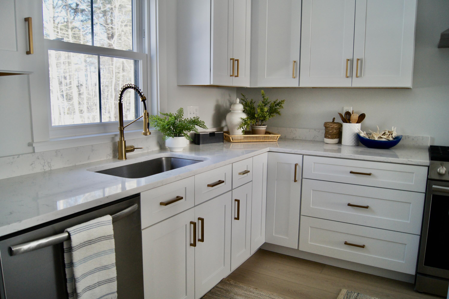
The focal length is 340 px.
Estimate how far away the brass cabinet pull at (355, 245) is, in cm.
242.5
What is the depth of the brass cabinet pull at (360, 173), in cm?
237.0
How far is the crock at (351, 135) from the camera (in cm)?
287.6
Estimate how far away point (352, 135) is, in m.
2.802
